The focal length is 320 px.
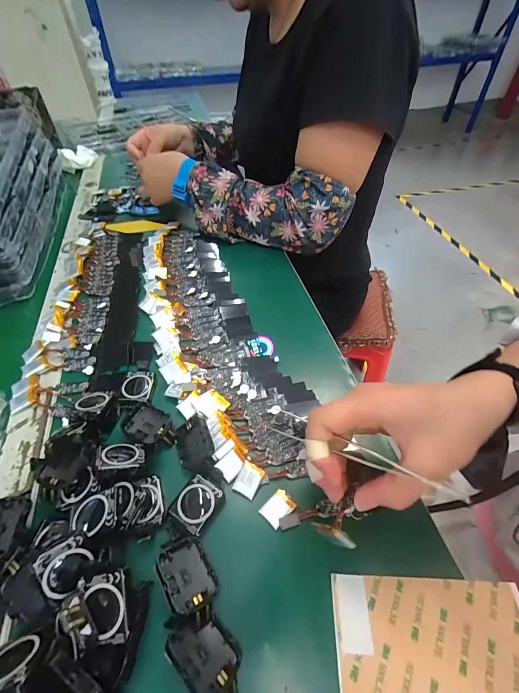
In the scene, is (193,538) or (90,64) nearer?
(193,538)

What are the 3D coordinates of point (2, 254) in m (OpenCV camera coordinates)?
(-0.316, -0.114, 0.395)

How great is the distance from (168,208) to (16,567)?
56.1 centimetres

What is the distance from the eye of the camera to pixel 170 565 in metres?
0.22

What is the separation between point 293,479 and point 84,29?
1.38m

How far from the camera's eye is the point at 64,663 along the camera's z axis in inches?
6.94

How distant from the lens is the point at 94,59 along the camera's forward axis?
3.346 ft

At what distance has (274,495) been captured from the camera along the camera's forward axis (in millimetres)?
256

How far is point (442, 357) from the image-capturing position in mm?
1299

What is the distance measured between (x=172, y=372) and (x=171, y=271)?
18.9 cm

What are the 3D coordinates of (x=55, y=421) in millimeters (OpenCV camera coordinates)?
(-194, 71, 304)

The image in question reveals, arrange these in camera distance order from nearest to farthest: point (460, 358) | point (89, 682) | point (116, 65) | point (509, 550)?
point (89, 682), point (509, 550), point (460, 358), point (116, 65)

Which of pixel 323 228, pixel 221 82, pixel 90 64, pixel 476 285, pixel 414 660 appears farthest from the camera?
pixel 221 82

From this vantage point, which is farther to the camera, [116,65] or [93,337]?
[116,65]

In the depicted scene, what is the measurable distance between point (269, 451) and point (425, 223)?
7.163 ft

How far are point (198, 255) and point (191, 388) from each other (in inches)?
9.24

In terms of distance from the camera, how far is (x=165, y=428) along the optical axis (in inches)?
11.29

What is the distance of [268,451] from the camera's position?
0.914ft

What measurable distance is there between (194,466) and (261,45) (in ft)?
2.17

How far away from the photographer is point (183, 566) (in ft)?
0.72

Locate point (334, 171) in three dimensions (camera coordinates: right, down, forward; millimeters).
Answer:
(112, -260, 476)

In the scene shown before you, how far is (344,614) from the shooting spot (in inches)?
8.23
